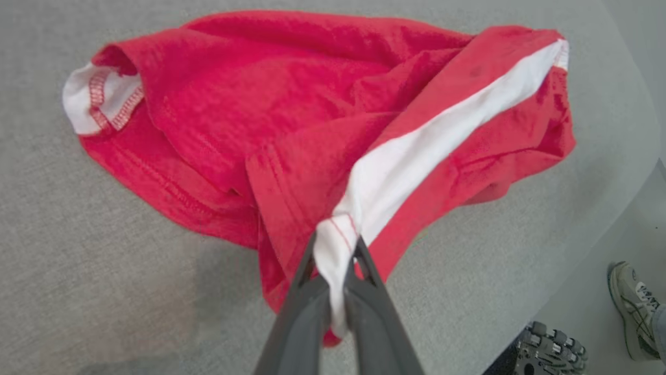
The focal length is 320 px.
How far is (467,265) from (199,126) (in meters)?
0.225

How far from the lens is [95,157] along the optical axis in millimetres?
170

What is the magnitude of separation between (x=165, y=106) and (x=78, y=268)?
94 millimetres

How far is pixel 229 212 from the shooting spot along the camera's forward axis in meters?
0.186

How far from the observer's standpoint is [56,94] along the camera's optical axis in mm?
177

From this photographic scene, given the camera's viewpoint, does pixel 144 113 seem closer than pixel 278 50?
Yes

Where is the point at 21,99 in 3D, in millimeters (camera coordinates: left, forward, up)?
(167, 170, 47)

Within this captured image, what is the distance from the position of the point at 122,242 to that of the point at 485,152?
0.221 m

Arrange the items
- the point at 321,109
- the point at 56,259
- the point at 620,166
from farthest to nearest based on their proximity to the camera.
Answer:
the point at 620,166 > the point at 321,109 > the point at 56,259

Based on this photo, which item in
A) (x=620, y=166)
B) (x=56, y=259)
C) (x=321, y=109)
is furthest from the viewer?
(x=620, y=166)

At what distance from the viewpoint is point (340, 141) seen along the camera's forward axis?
189 mm

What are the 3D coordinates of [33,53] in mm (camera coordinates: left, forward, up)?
(169, 178, 76)

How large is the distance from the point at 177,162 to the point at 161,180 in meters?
0.013

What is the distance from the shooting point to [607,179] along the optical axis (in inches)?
15.15

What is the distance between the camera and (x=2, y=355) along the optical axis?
5.61 inches

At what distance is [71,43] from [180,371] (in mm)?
197

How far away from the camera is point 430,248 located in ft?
0.816

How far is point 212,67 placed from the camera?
193mm

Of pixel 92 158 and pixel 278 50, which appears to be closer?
pixel 92 158

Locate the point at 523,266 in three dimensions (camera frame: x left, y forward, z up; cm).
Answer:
(-17.8, 29.1, -7.4)

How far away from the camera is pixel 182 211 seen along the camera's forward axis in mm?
180

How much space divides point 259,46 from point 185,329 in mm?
173

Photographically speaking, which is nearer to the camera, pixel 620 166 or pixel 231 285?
pixel 231 285
